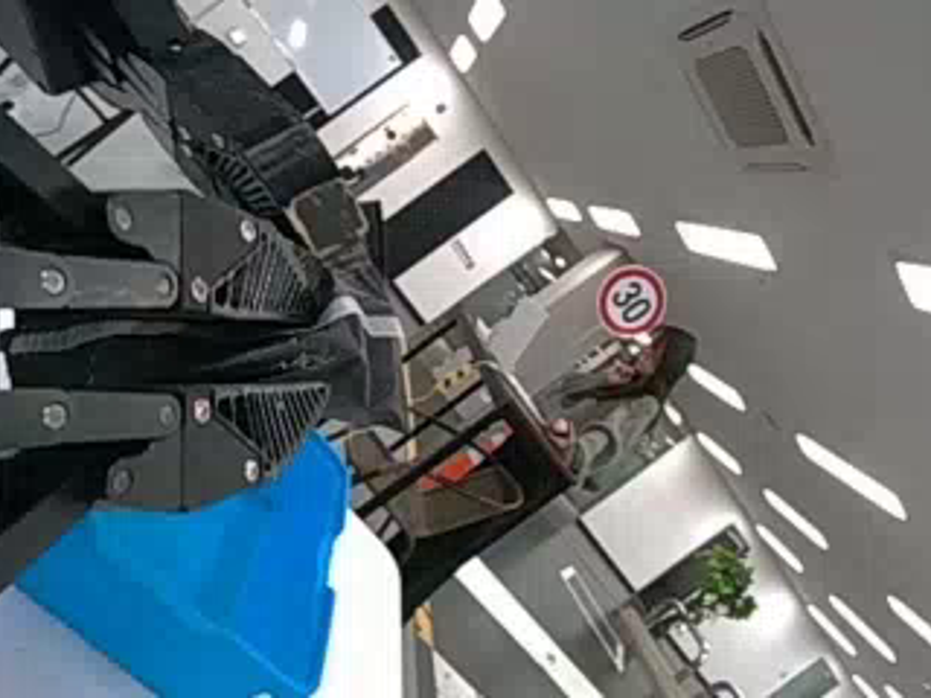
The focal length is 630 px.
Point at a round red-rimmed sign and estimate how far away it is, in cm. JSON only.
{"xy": [632, 301], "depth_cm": 384.2}
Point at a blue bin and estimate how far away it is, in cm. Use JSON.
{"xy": [167, 603], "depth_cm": 33.4}
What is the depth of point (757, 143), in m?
3.250
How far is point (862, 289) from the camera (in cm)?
326.3
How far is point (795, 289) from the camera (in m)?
3.803
